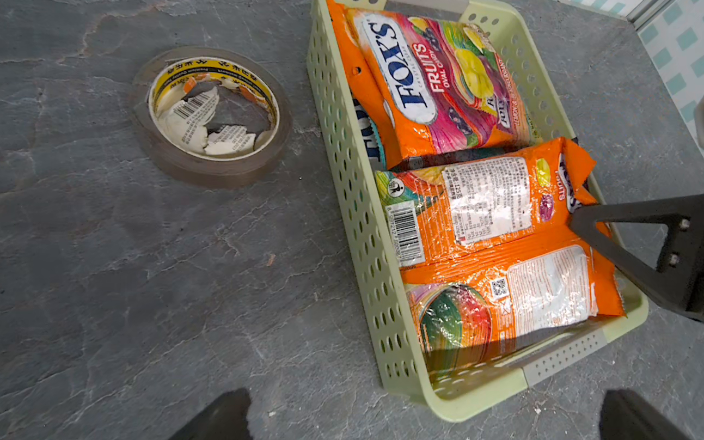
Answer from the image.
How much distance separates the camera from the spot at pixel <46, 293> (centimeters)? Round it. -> Roughly 23 cm
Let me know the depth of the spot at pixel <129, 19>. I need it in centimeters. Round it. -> Roughly 31 cm
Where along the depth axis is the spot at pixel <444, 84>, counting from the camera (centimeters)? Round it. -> Roughly 27 cm
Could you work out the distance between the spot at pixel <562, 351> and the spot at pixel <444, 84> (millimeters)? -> Roughly 195 mm
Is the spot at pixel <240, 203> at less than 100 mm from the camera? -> Nope
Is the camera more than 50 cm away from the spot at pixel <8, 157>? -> Nope
